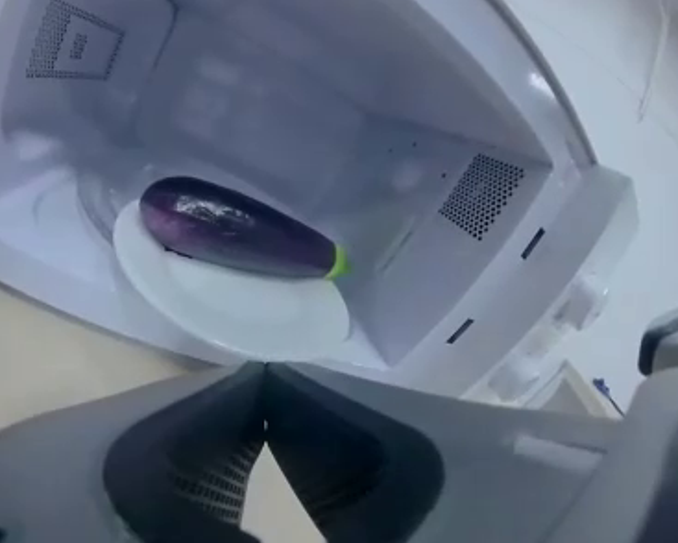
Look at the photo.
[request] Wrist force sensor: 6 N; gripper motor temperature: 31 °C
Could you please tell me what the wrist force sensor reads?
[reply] 6 N
[request] Which one's further back, the microwave at (226, 39) or the surface at (296, 436)?
[reply] The microwave at (226, 39)
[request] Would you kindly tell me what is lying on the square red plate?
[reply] The plate is round and white; an eggplant's on it.
[request] What is the depth value of the eggplant at (233, 228)? (Unit: mm)
[reply] 134 mm
[request] How far back from the lens is the surface at (266, 290)? (Unit: mm)
[reply] 154 mm
[request] distance from camera to the white plate at (200, 313)? (Unit: mm)
[reply] 126 mm
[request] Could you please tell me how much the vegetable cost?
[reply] I'm afraid I can't tell its price from a photo.
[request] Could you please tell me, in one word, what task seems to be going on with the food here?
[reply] Microwaving
